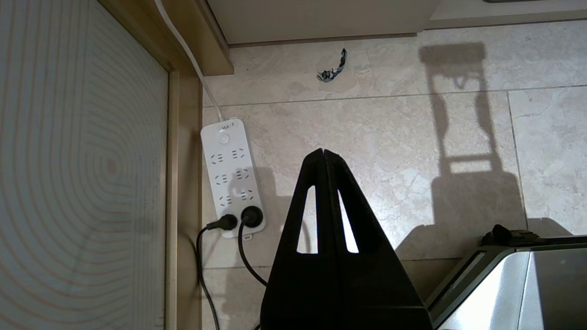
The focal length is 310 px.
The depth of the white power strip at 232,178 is 58.7 centimetres.
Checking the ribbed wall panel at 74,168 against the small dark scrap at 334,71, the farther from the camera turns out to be the small dark scrap.
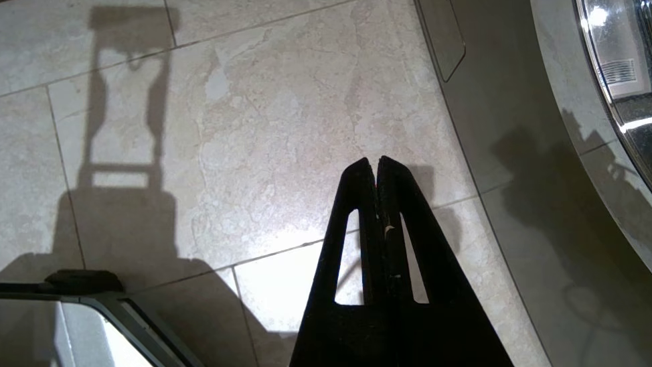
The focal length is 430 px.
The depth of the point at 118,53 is 63.5 centimetres.
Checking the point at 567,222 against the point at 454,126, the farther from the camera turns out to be the point at 454,126.
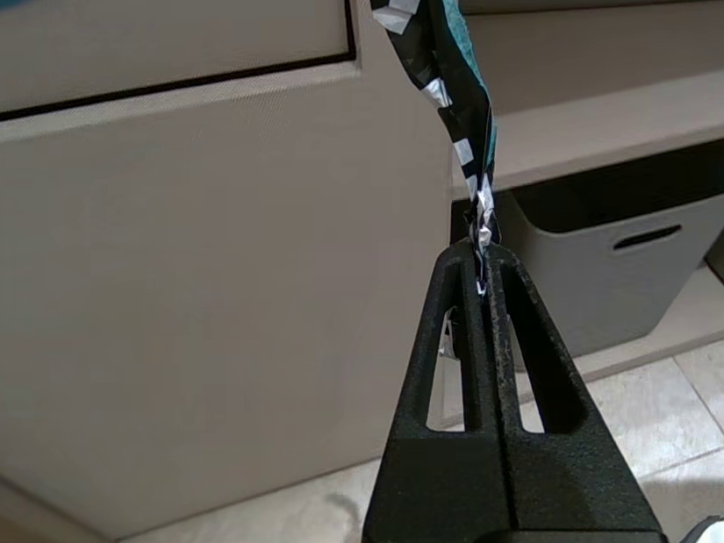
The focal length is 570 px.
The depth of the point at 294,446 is 61.3 centimetres.
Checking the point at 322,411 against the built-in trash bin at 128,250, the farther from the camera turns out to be the point at 322,411.
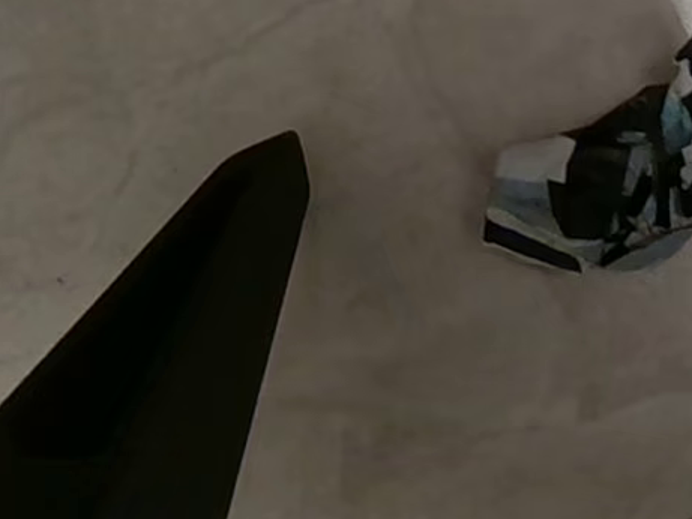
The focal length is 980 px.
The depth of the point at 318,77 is 12.7 centimetres.
